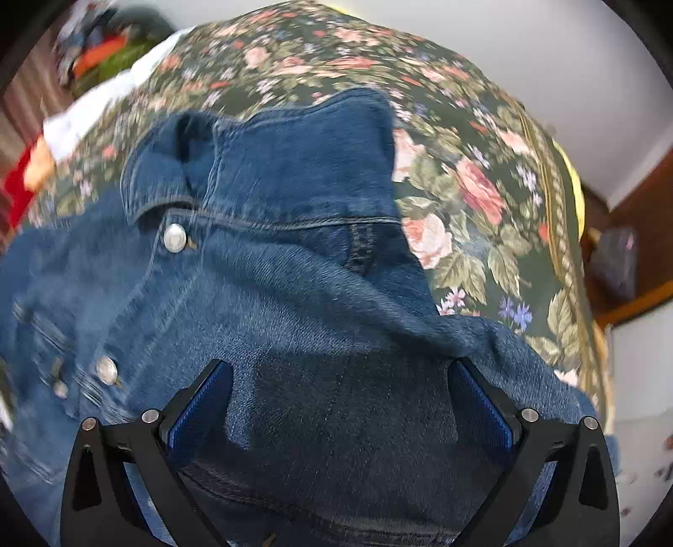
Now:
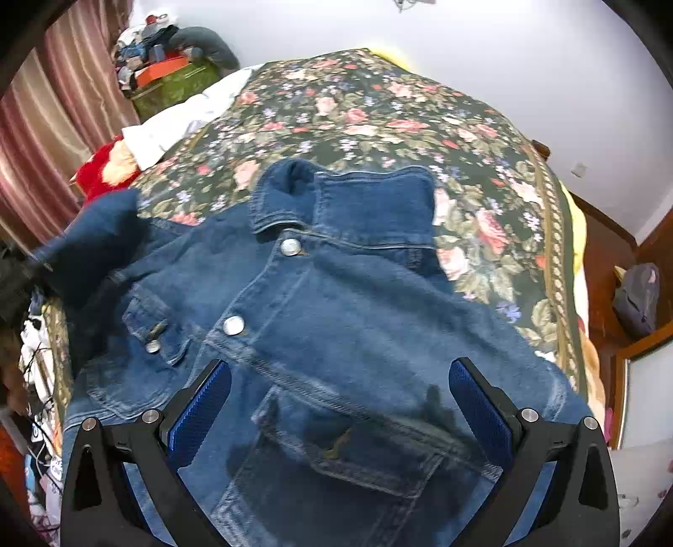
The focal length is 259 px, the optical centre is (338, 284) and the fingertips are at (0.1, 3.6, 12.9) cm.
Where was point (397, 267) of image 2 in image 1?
[322, 263]
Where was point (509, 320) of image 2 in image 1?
[517, 328]
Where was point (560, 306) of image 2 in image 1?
[571, 293]
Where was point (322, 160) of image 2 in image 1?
[232, 110]
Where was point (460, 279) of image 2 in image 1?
[441, 266]
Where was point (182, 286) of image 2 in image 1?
[71, 305]
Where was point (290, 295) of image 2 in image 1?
[170, 319]
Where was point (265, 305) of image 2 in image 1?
[139, 337]
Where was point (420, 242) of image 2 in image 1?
[370, 212]
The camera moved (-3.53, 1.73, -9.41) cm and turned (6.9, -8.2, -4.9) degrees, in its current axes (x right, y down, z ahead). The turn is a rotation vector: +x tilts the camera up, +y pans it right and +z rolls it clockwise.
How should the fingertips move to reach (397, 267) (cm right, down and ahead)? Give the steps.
Match in image 1: (322, 263)
Lens distortion: small
With the camera's turn undone = (322, 263) rotated by (-6.9, 8.2, 4.9) degrees = (360, 295)
Disparity in x = 360 − 397 = -37 px
Pixels from centre = 360 − 338 = 22 px
Depth = (focal length × move right − pixels from centre × move ahead) ÷ disparity = (259 × (-3.53) − 22 × (-9.41)) ÷ (-37) = (-914.27 − (-207.02)) ÷ (-37) = -707.25 ÷ (-37) = 19.1 cm
Right of the camera = (x − centre x) × depth ÷ focal length = (397 − 338) × 19.1 ÷ 259 = 4.4 cm
Down from the camera = (y − centre y) × depth ÷ focal length = (267 − 284) × 19.1 ÷ 259 = -1.3 cm
From the fingertips = (right, down, depth) − fingertips = (4.4, -1.3, 19.1) − (0.1, 3.6, 12.9) = (4.3, -4.9, 6.2) cm
Between the fingers? no
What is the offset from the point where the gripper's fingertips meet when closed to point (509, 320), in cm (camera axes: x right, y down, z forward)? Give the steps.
Match in image 1: (517, 328)
Lens distortion: noticeable, but triangulation still works here
With the camera's turn undone = (517, 328) rotated by (-6.9, 8.2, 4.9) degrees = (579, 388)
Disparity in x = 579 − 509 = 70 px
Pixels from centre = 579 − 338 = 241 px
Depth = (focal length × move right − pixels from centre × move ahead) ÷ disparity = (259 × (-3.53) − 241 × (-9.41)) ÷ 70 = (-914.27 − (-2267.81)) ÷ 70 = 1353.54 ÷ 70 = 19.3 cm
Right of the camera ≈ 15.1 cm
Down from the camera ≈ 3.3 cm
From the fingertips = (right, down, depth) − fingertips = (15.1, 3.3, 19.3) − (0.1, 3.6, 12.9) = (15.0, -0.3, 6.4) cm
Between the fingers? no
